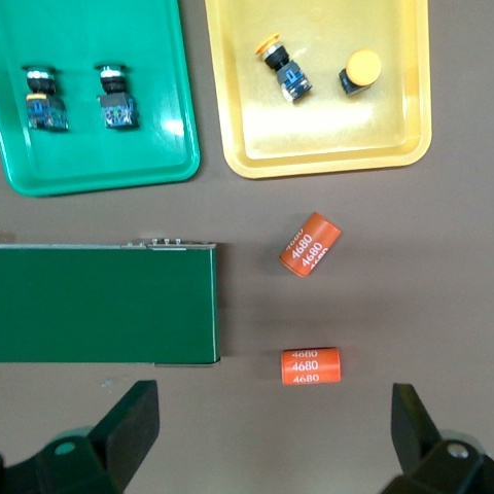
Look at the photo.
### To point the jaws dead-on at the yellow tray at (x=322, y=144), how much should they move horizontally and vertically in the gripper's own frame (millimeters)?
37 right and 154 up

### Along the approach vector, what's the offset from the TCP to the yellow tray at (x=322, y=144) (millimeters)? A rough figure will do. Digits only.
383

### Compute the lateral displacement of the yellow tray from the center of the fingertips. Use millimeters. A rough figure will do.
37 right

